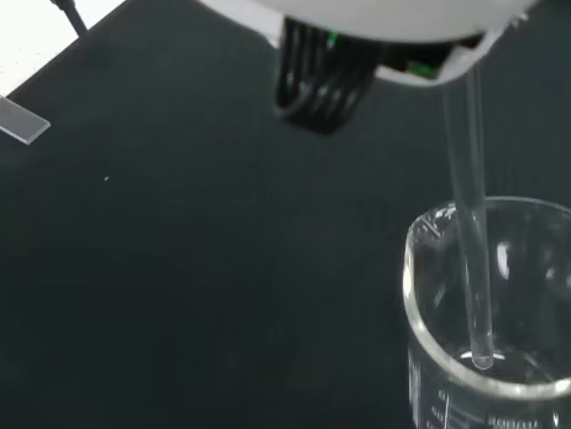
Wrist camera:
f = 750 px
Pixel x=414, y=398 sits 265 millimeters from the camera.
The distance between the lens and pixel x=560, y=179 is 364 millimeters.
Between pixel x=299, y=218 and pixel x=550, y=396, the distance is 190 millimeters.
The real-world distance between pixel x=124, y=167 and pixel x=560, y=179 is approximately 226 millimeters.
